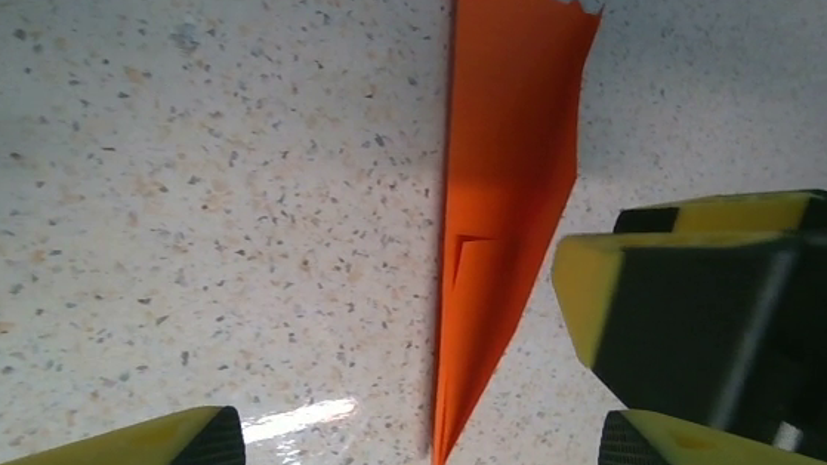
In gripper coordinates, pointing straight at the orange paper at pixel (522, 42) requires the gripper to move up.
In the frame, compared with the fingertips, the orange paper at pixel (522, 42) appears higher.
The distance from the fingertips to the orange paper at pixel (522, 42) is 19.2 cm.
